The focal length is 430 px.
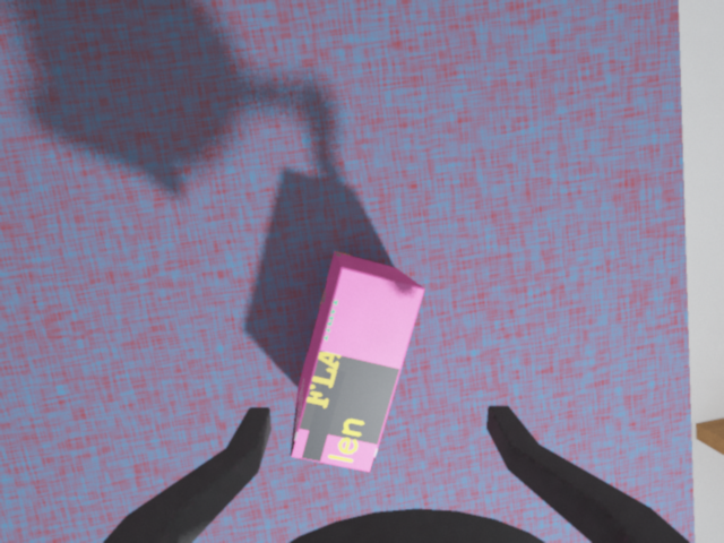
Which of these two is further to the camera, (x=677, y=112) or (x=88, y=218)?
(x=677, y=112)

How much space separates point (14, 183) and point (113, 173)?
58 millimetres

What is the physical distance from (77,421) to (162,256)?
0.411ft

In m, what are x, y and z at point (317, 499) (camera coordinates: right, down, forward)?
(-0.032, 0.165, 0.310)

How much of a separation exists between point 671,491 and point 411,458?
21.5 centimetres

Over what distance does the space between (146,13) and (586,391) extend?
389 millimetres

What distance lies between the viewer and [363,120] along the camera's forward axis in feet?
0.906

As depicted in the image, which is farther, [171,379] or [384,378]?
[171,379]

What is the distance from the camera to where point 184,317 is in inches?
11.10

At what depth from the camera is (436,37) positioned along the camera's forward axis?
274mm

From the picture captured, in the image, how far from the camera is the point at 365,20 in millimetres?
268

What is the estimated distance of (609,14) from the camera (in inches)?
11.13

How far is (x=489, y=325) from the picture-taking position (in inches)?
11.98

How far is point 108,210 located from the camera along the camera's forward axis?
26.8 cm

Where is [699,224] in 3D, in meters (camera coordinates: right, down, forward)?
(0.984, -0.137, 1.248)

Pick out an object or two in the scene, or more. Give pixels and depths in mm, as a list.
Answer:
- box (353,362): 210 mm

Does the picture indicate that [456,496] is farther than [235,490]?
Yes

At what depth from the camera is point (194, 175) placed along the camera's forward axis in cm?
27.0
